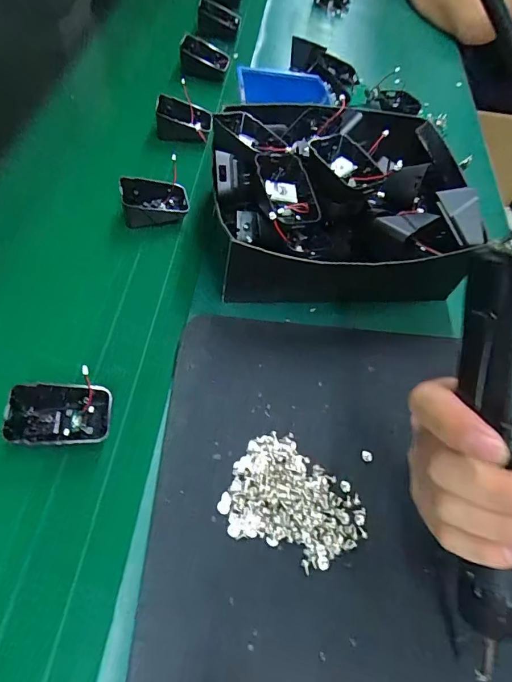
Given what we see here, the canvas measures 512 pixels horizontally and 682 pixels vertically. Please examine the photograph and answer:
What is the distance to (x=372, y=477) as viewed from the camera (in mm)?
327

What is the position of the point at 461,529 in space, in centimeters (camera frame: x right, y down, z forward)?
(9.6, 8.8, 20.2)

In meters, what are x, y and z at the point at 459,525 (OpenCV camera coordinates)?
(0.095, 0.086, 0.202)

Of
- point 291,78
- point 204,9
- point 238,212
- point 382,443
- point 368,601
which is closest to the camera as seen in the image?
point 368,601

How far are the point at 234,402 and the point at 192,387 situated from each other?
0.036m

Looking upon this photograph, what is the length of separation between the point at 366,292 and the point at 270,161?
0.523ft

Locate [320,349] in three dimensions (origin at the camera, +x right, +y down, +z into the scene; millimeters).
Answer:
(58, 7, 379)

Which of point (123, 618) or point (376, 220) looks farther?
point (376, 220)

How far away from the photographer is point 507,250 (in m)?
0.170

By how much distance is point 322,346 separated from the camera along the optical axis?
1.252ft

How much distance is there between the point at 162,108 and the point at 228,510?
0.447m

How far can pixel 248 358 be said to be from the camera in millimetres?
367

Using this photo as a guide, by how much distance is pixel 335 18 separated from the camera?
71.4 centimetres

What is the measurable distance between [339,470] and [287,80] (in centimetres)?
45.3

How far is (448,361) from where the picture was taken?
38.2 centimetres

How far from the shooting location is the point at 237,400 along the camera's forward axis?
347mm

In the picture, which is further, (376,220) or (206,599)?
(376,220)

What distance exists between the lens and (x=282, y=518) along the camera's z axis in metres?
0.304

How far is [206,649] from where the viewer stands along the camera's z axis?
0.887 feet

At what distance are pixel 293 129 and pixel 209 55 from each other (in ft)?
0.907

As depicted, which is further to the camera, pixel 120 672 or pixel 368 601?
pixel 368 601

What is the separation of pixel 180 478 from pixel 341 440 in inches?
5.03

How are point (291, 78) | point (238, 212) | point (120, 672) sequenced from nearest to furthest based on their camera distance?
point (120, 672)
point (238, 212)
point (291, 78)
